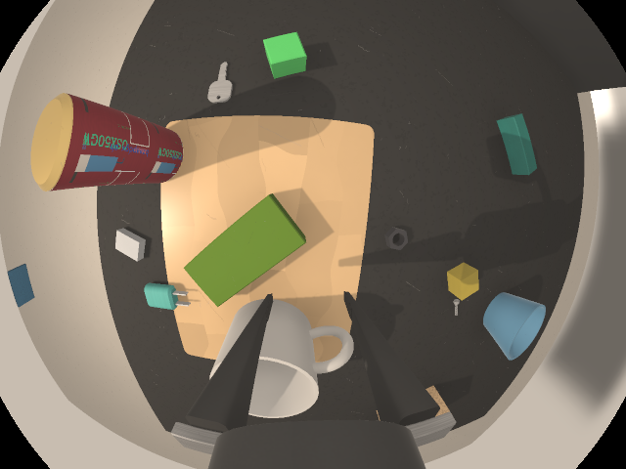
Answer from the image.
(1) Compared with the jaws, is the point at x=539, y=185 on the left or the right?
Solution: right
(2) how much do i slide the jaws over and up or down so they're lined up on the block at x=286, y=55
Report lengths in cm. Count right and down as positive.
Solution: [-1.7, -18.8]
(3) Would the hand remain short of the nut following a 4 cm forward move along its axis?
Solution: Yep.
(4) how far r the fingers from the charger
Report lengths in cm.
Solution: 15.7
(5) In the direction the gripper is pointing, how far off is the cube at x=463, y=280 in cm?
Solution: 3.5
